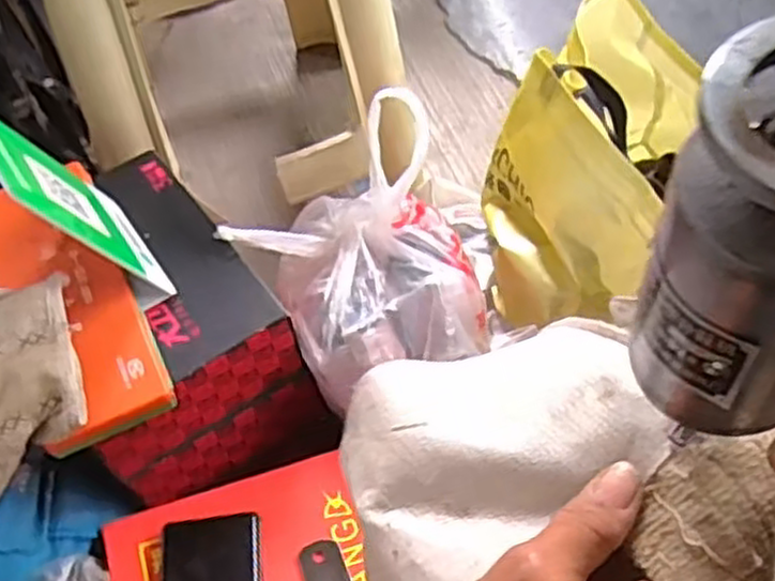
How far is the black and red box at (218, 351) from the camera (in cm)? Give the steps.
Endpoints: (98, 175), (248, 475)
Actual span: about 27.5 cm
Apparent span = sqrt((248 - 98)^2 + (475 - 175)^2) = 335 px
Focal length: about 820 px
Distance = focal length * actual span / apparent span = 820 * 27.5 / 335 = 67.3 cm
